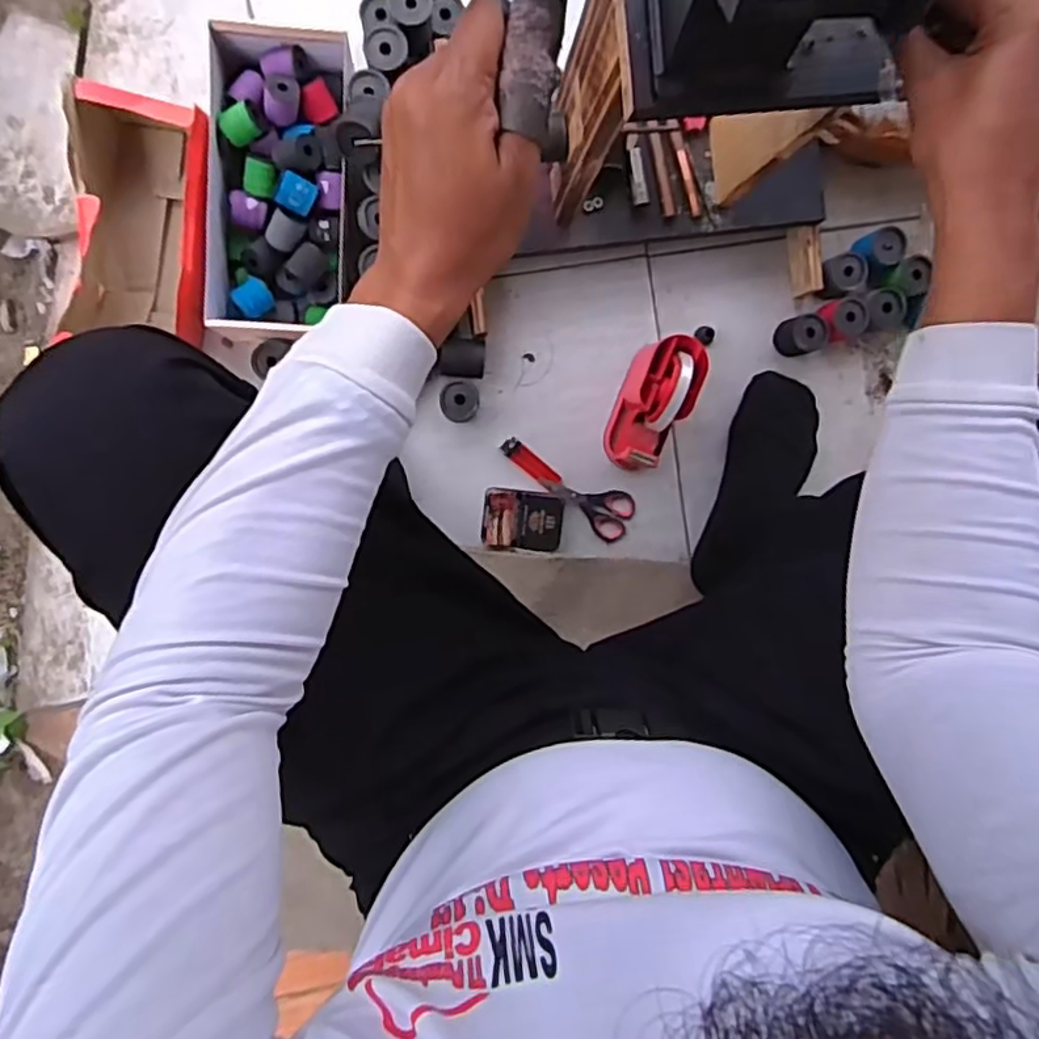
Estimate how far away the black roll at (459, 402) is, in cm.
83.0
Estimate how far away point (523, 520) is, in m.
0.85
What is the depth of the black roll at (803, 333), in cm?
86.8
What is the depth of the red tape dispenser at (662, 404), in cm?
83.3
